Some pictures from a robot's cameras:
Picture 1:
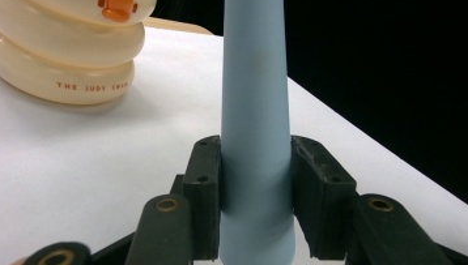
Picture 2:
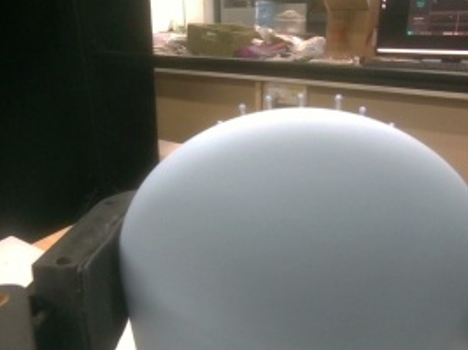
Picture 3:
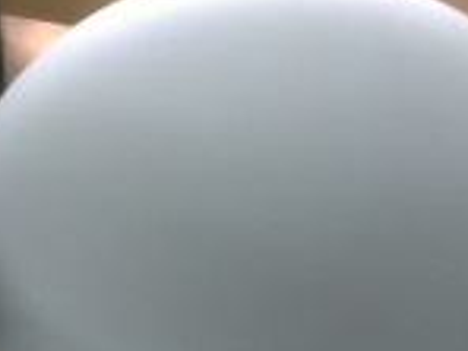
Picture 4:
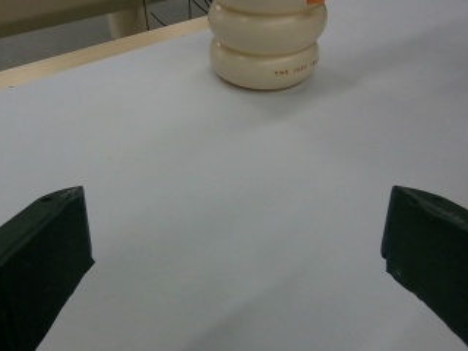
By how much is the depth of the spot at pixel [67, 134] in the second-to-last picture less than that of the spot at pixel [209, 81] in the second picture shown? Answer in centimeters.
162.5

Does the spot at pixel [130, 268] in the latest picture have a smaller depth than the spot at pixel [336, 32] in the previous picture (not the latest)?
no

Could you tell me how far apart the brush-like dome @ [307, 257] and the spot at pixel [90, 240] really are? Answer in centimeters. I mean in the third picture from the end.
4.3

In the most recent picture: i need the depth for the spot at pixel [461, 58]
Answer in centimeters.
35.6

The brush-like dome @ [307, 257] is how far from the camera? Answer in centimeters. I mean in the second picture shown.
6.6

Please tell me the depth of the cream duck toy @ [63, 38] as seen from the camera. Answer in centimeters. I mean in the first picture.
18.0

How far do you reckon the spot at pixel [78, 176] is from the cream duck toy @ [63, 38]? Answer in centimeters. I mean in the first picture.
8.9

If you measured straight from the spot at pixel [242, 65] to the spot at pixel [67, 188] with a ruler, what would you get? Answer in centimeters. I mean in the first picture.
13.1

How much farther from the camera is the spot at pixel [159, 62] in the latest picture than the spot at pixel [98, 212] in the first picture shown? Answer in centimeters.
17.9

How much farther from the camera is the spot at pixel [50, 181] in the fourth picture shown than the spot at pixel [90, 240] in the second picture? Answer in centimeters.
13.0

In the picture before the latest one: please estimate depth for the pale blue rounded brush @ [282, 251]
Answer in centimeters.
6.9

